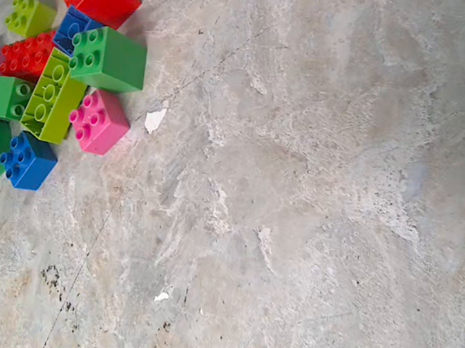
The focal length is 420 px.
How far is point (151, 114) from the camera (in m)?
0.31
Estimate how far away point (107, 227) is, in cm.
30.4
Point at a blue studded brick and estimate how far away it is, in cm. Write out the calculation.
Pixel: (29, 160)
Edges: (7, 151), (47, 175)
Size in pixels = √((47 - 7)² + (175 - 151)²) = 47 px
True size ≈ 4.0 cm
Depth = focal length · true size / size in pixels = 420 · 4.0 / 47 = 35.7 cm
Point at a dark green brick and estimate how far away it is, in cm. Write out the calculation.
Pixel: (109, 59)
Edges: (71, 53), (145, 65)
Size in pixels = √((145 - 71)² + (65 - 53)²) = 75 px
True size ≈ 5.2 cm
Depth = focal length · true size / size in pixels = 420 · 5.2 / 75 = 29.1 cm
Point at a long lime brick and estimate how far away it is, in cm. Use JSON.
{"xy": [51, 95], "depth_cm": 34.6}
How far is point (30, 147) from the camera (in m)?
0.34
